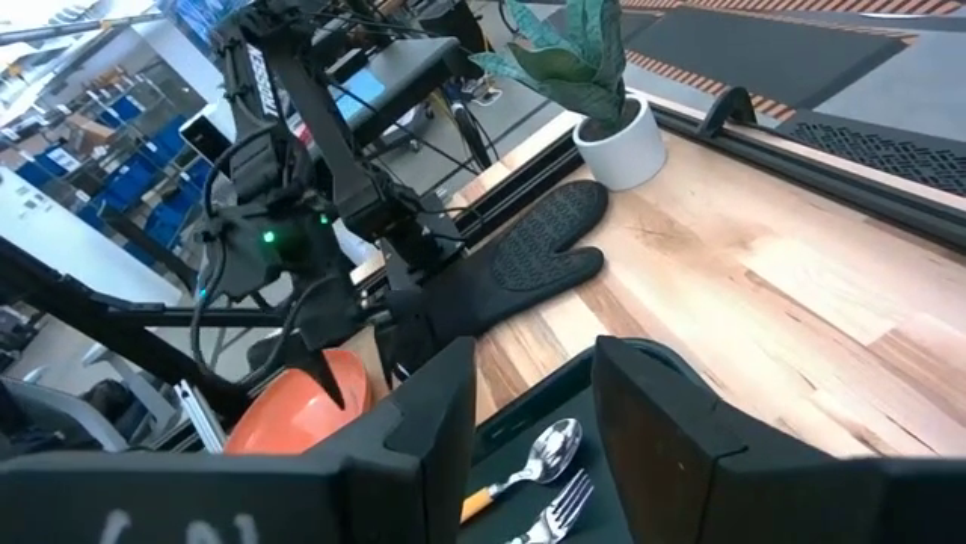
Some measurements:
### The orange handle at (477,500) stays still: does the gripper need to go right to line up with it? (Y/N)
N.

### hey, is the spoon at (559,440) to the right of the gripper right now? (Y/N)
Y.

